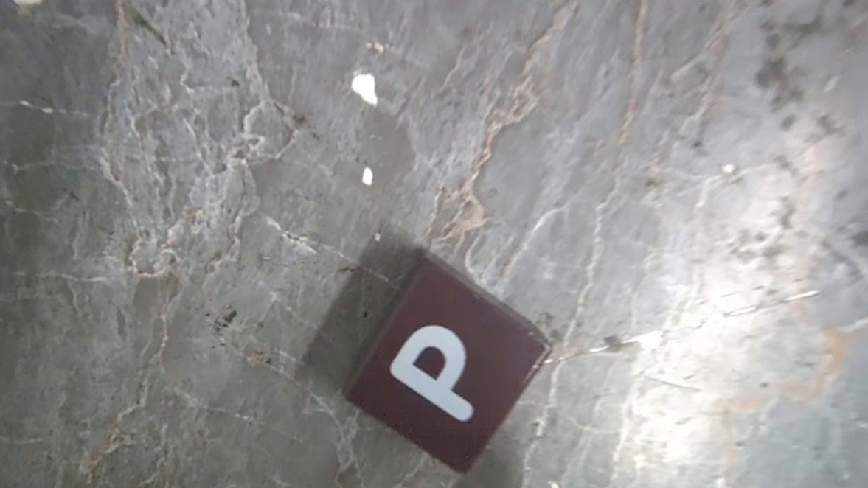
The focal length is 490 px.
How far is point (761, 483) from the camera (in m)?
0.111
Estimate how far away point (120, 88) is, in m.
0.100
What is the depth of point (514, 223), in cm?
10.3
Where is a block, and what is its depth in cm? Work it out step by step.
Position in the image: (458, 355)
Opposite edges: (401, 433), (491, 298)
Span in the image = √((491 − 401)² + (433 − 298)²) = 162 px
True span ≈ 3.0 cm
Distance = focal length × true span / span in the image = 490 × 3.0 / 162 = 9.1 cm
